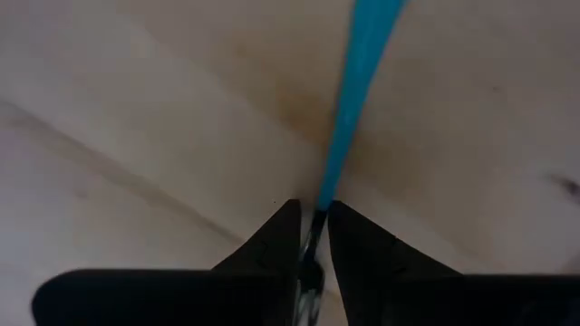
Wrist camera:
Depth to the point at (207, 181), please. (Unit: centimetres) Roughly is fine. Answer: 11 centimeters
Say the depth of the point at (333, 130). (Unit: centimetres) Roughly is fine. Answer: 11 centimeters
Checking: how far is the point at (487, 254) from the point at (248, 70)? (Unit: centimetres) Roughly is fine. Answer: 13 centimeters
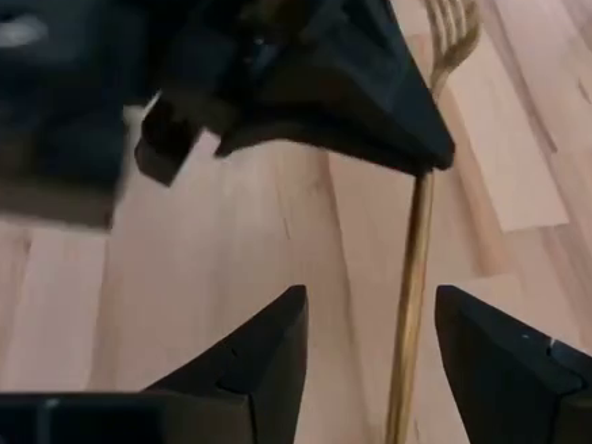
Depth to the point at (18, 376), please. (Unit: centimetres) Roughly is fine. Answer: 24 centimeters
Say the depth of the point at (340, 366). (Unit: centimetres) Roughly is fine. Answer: 22 centimeters
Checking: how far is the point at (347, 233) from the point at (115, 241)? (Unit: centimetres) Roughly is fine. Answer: 14 centimeters
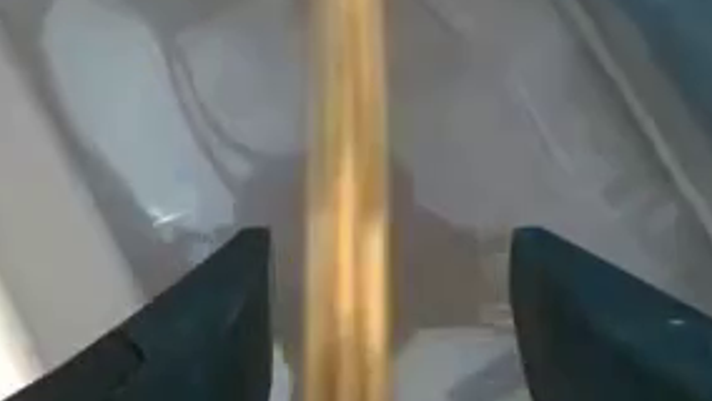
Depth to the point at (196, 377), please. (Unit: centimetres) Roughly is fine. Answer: 7 centimeters
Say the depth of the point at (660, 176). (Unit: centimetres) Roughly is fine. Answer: 20 centimeters
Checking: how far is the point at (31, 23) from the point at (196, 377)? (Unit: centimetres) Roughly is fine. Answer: 16 centimeters
